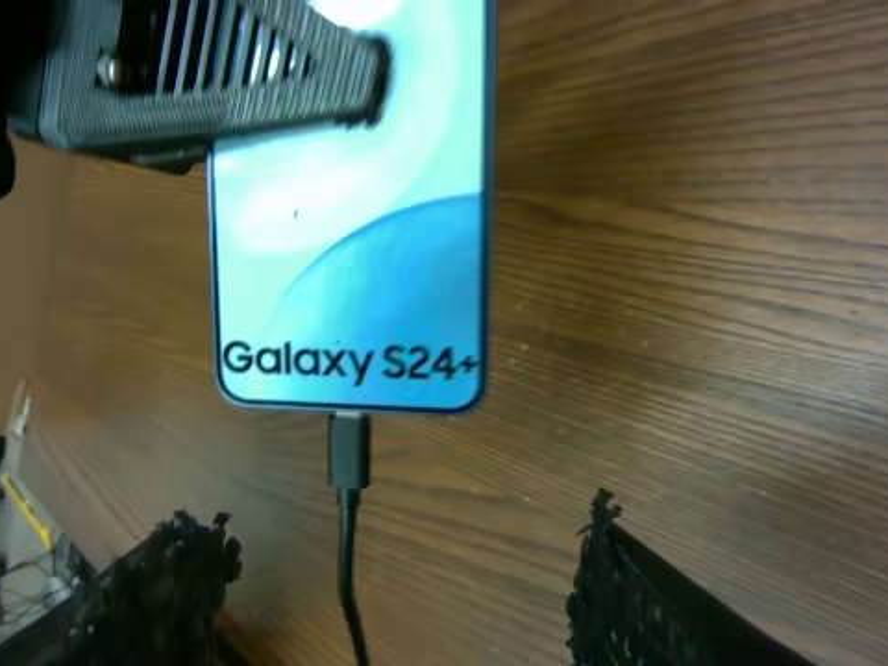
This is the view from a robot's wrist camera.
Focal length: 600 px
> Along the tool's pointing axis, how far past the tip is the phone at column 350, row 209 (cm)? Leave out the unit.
7.9
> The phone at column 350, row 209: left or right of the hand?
left
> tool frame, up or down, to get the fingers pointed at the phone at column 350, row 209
up
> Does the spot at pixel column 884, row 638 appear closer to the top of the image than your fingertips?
no
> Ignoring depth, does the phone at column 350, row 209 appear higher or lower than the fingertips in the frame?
higher
